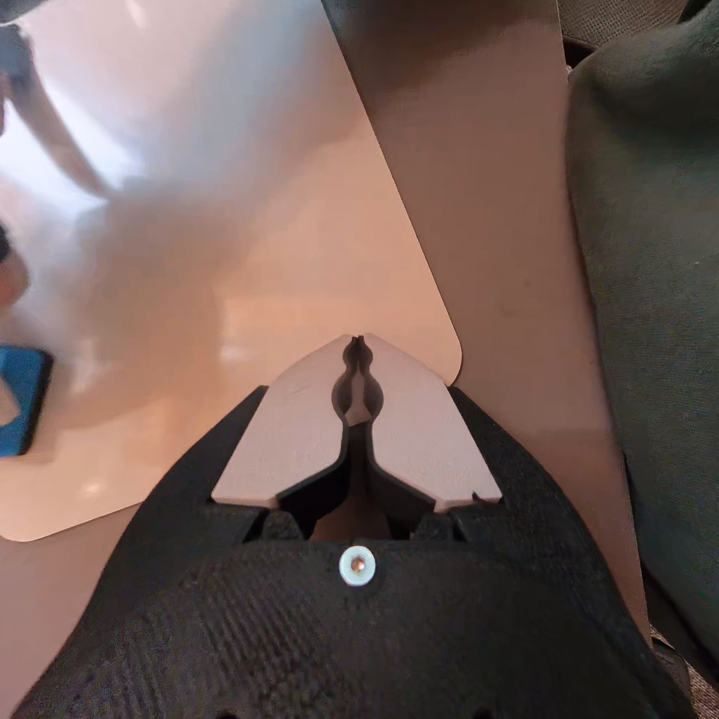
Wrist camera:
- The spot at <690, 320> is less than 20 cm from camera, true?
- Yes.
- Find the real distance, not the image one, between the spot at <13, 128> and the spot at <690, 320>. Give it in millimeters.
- Approximately 337 mm.
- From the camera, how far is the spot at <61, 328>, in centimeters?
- It's 15.0 cm away.
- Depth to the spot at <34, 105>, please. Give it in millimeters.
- It's roughly 167 mm from the lens.
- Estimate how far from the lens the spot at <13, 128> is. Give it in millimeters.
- Its depth is about 165 mm.
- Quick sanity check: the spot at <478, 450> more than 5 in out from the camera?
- No.
